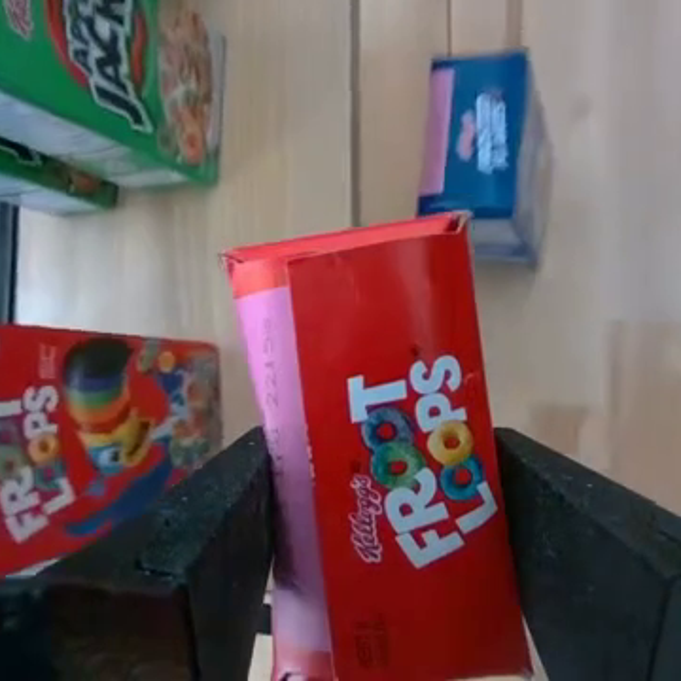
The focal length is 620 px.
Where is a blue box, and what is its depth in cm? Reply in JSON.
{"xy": [485, 176], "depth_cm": 25.2}
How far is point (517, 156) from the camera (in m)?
0.250
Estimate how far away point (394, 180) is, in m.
0.399
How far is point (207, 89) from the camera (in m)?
0.269
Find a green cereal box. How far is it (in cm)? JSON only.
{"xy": [86, 76], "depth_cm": 20.9}
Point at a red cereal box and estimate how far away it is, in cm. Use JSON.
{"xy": [396, 608], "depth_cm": 9.0}
